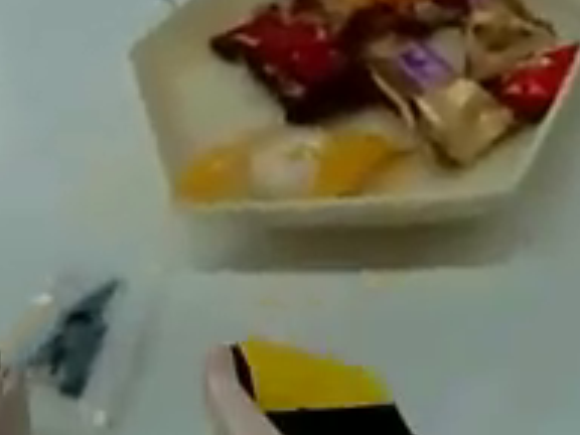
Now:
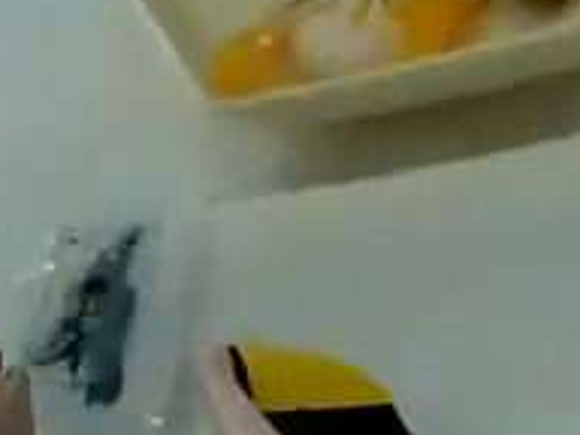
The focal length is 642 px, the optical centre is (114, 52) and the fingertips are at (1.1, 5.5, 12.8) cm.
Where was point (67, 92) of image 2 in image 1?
[80, 165]
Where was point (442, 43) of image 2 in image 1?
[350, 190]
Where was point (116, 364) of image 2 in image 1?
[83, 376]
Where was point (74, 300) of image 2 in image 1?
[60, 324]
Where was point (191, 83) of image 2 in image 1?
[166, 184]
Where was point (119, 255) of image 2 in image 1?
[98, 299]
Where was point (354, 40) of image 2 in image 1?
[290, 176]
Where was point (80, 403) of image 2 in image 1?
[53, 398]
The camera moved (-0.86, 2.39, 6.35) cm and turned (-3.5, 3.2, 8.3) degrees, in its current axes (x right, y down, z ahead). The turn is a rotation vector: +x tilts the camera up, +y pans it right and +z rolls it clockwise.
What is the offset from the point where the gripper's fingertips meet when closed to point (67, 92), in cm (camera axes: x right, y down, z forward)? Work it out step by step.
Match in image 1: (80, 165)
Lens distortion: small
Corrected for the turn = (80, 165) rotated by (3.5, -3.2, -8.3) degrees = (58, 132)
Shift in y = 132 - 92 = 40 px
Pixels from centre = 132 - 52 = 80 px
Depth = (focal length * move down - pixels from centre * move ahead) / shift = (642 * 2.39 - 80 * 6.35) / 40 = (1534.38 - 508) / 40 = 1026.38 / 40 = 25.7 cm
Right of the camera = (x - centre x) * depth / focal length = (67 - 114) * 25.7 / 642 = -1.9 cm
Down from the camera = (y - centre y) * depth / focal length = (92 - 52) * 25.7 / 642 = 1.6 cm
Offset = (right, down, depth) - fingertips = (-1.9, 1.6, 25.7) - (1.1, 5.5, 12.8) = (-3.0, -3.9, 12.9) cm
Between the fingers? no
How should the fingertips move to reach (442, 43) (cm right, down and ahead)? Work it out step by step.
Match in image 1: (350, 190)
Lens distortion: too large to triangulate
Depth by eye ≈ 14.4 cm
Right of the camera ≈ 8.1 cm
Down from the camera ≈ -0.2 cm
Offset = (right, down, depth) - fingertips = (8.1, -0.2, 14.4) - (1.1, 5.5, 12.8) = (7.0, -5.7, 1.6) cm
Between the fingers? no
